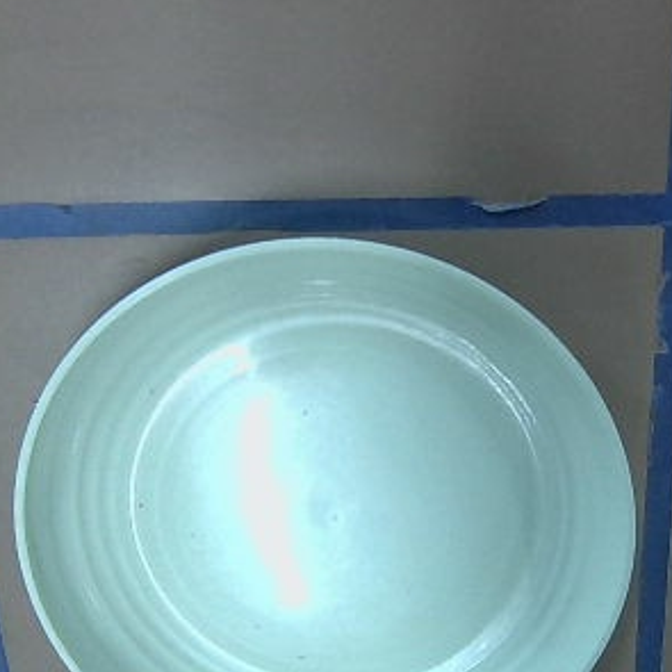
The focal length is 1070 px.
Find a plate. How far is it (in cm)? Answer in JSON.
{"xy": [326, 490], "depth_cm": 35.5}
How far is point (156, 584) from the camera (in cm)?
36.4
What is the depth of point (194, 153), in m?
0.316
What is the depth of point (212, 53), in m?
0.305
